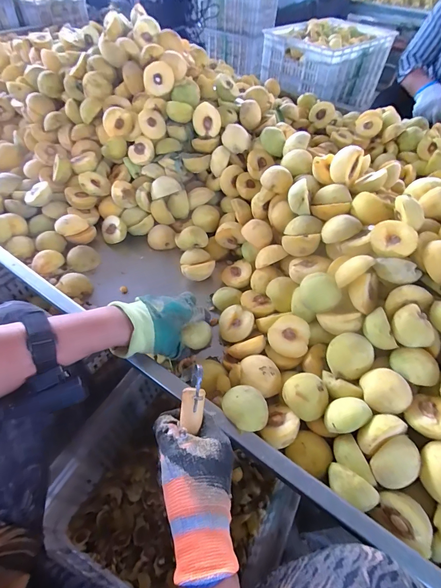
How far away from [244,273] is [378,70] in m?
1.503

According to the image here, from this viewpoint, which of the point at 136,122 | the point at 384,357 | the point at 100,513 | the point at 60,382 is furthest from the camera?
the point at 136,122

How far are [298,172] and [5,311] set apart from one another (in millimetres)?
533

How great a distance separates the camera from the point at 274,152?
65.3 cm

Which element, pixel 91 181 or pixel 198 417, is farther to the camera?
pixel 91 181

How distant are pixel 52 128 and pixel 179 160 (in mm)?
307

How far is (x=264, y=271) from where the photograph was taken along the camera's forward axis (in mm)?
557

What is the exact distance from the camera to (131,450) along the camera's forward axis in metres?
0.652

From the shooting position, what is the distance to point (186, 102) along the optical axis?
66.3 centimetres

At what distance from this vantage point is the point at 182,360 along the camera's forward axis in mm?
472

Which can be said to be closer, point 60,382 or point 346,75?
point 60,382

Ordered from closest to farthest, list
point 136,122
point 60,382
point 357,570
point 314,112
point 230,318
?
1. point 357,570
2. point 60,382
3. point 230,318
4. point 136,122
5. point 314,112

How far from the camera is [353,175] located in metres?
0.555

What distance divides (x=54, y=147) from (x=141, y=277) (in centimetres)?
40.4

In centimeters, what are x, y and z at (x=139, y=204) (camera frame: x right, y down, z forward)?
(-17.0, -18.7, 65.6)

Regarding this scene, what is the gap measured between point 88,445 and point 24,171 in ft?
1.977

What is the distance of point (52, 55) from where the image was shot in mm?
740

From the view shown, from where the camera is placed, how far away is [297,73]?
49.76 inches

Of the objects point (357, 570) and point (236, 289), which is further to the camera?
point (236, 289)

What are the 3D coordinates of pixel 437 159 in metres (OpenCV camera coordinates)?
(0.526, -0.326, 0.758)

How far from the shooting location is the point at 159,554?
0.571 meters

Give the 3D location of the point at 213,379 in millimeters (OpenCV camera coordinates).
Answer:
(-9, 119, 432)

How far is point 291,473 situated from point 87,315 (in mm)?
296
